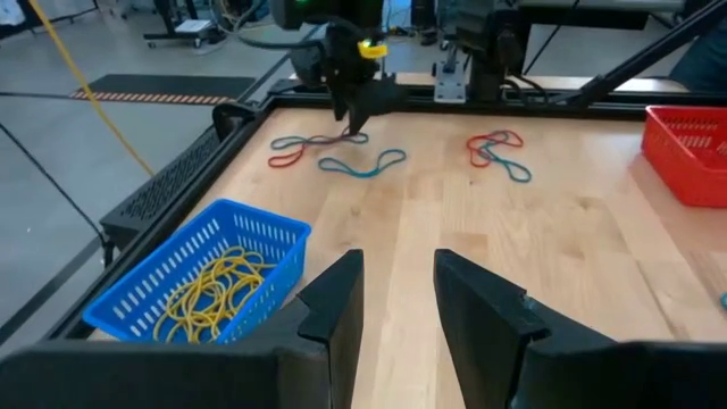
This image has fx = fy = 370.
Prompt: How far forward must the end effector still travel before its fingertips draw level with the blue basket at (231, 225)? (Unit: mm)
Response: Estimated 248 millimeters.

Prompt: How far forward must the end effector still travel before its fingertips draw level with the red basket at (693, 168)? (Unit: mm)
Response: Estimated 282 millimeters.

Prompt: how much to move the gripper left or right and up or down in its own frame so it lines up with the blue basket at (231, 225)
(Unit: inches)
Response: To center the blue basket at (231, 225) on the tool axis, the gripper moves 5.9 inches to the left and 3.5 inches down.

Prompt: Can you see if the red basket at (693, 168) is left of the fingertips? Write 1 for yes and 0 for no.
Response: 0

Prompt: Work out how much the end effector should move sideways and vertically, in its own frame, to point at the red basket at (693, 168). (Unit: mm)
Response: The sideways and vertical offset from the gripper's axis to the red basket at (693, 168) is 335 millimeters to the right and 37 millimeters down.

